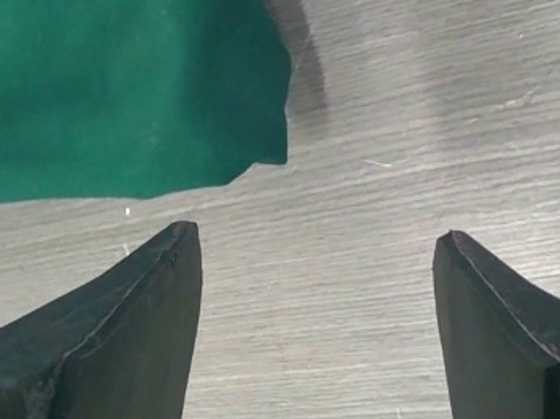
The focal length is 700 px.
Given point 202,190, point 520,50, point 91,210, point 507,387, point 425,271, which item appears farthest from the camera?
point 91,210

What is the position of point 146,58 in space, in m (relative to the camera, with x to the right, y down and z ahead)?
(-0.045, -0.052, 0.239)

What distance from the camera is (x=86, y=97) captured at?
0.26 metres

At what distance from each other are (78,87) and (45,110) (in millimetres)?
18

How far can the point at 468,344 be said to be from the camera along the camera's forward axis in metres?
0.11

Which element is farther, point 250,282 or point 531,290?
point 250,282

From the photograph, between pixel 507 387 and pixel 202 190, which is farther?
pixel 202 190

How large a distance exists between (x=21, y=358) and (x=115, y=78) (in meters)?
0.18

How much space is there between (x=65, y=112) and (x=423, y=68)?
0.14 meters

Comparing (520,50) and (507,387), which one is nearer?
(507,387)

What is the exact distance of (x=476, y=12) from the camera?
0.26 m

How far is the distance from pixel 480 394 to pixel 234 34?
179mm

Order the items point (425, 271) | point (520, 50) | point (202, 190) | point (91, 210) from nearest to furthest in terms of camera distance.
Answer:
point (520, 50) → point (425, 271) → point (202, 190) → point (91, 210)

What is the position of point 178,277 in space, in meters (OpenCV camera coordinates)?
(-0.018, 0.012, 0.129)

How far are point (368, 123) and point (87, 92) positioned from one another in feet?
0.37

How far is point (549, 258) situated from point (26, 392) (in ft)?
0.79

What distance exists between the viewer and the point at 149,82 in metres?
0.24

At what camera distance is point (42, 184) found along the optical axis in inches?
10.39

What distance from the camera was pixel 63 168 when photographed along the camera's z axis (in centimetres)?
25.8

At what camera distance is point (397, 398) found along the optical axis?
313 mm

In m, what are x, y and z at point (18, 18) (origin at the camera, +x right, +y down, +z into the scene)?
(-0.099, -0.073, 0.269)

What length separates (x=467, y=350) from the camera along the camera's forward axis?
113mm

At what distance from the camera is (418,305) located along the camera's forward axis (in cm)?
29.8
